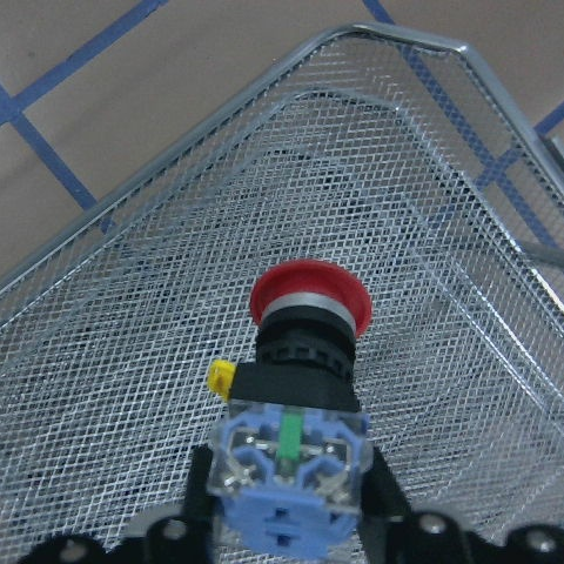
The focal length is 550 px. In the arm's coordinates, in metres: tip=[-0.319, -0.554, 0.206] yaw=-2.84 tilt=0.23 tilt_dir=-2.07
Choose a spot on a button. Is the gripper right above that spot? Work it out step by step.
Button: pixel (304, 353)
Where the gripper would land: (285, 478)
Error right in the picture: about 0.006 m
Error up in the picture: about 0.037 m
Picture right, in the arm's axes = (cos(yaw), sin(yaw)) = (cos(-2.84), sin(-2.84)) = (-0.955, -0.297)
Picture up, in the arm's axes = (-sin(yaw), cos(yaw)) = (0.297, -0.955)
Move = error right * picture right + error up * picture up = 0.006 * (-0.955, -0.297) + 0.037 * (0.297, -0.955) = (0.005, -0.037) m
Target = tip + move = (-0.319, -0.554) + (0.005, -0.037) = (-0.314, -0.591) m
Length of the move = sqrt(0.005^2 + (-0.037)^2) = 0.037 m
Lined up (within 0.02 m)? 0.037 >= 0.02, so no
